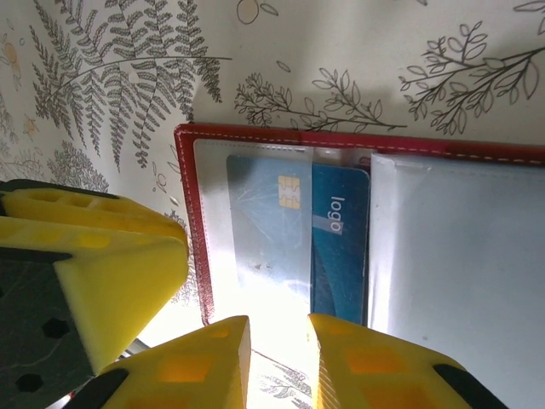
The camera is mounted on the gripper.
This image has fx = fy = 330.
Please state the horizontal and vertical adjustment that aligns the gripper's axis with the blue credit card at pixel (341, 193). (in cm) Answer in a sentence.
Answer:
The horizontal and vertical correction to target the blue credit card at pixel (341, 193) is 2.0 cm to the right and 3.0 cm up.
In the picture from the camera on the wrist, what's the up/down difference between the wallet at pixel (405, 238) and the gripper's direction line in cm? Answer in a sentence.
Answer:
Seen from the wrist camera, the wallet at pixel (405, 238) sits off the gripper axis vertically, at 2.3 cm up.
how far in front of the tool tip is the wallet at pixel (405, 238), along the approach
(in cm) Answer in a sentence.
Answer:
Along the tool axis, the wallet at pixel (405, 238) sits beyond the tool tip by 1.1 cm.
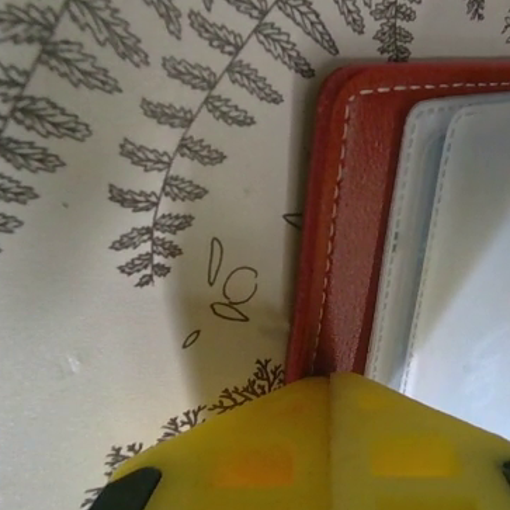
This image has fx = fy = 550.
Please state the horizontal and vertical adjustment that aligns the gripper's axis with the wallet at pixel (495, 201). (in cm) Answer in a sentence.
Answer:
The horizontal and vertical correction to target the wallet at pixel (495, 201) is 2.9 cm to the right and 3.0 cm up.
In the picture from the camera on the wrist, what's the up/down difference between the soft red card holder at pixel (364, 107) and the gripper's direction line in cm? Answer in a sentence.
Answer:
Seen from the wrist camera, the soft red card holder at pixel (364, 107) sits off the gripper axis vertically, at 5.1 cm up.
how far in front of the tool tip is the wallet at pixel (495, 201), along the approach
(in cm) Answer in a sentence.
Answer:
Along the tool axis, the wallet at pixel (495, 201) sits beyond the tool tip by 1.8 cm.
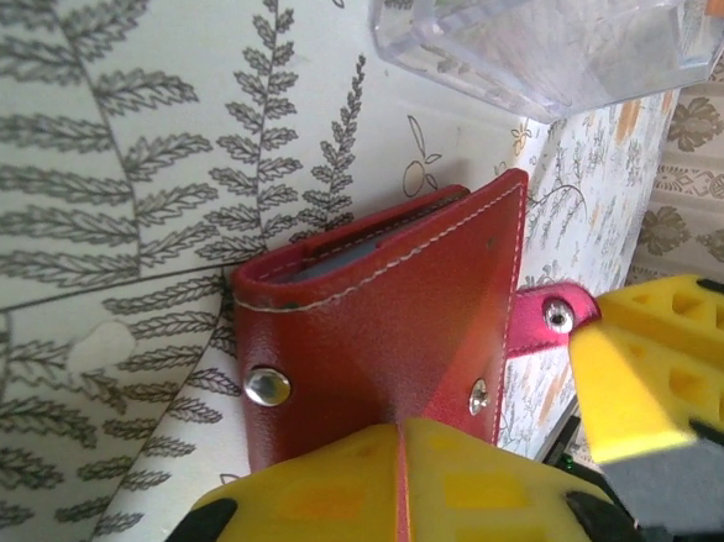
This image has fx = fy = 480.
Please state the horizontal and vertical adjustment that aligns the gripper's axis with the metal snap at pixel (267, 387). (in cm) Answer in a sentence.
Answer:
The horizontal and vertical correction to target the metal snap at pixel (267, 387) is 1.9 cm to the left and 2.7 cm up.
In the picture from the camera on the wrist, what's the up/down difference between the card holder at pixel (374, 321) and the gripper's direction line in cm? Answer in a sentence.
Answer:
Seen from the wrist camera, the card holder at pixel (374, 321) sits off the gripper axis vertically, at 3.0 cm up.
